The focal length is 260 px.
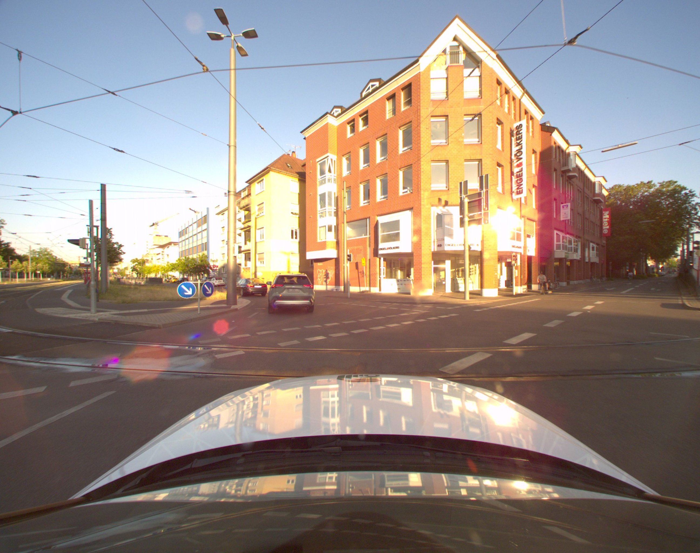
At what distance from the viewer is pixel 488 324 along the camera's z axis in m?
7.78

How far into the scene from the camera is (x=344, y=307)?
42.7ft

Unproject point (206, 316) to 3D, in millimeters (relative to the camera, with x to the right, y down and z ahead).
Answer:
(-5286, 1459, 9341)

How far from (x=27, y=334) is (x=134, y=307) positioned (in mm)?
6002

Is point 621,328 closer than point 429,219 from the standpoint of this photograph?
Yes

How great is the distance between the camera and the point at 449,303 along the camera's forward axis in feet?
46.5

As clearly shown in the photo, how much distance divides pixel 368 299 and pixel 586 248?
131 ft

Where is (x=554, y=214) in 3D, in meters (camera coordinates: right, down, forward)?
(21.43, -6.38, 28.14)

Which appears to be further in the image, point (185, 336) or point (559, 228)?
point (559, 228)

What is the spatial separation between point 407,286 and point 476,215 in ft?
26.7

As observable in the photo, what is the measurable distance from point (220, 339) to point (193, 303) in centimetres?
973

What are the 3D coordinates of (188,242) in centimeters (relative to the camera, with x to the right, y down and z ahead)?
(-4913, -952, 7739)

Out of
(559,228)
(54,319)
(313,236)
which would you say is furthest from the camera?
(559,228)

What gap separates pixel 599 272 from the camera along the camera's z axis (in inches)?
1843

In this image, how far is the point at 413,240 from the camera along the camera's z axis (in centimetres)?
1977

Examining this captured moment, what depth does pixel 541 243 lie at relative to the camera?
998 inches

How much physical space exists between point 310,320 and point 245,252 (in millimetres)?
33827

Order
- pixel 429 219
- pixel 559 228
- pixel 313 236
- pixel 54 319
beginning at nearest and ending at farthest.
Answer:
pixel 54 319, pixel 429 219, pixel 313 236, pixel 559 228

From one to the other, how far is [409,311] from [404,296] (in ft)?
23.4

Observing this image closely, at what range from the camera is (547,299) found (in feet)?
52.1

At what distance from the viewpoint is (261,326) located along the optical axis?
7626 mm

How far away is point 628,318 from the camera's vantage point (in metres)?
8.45

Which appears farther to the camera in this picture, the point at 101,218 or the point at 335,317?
the point at 101,218
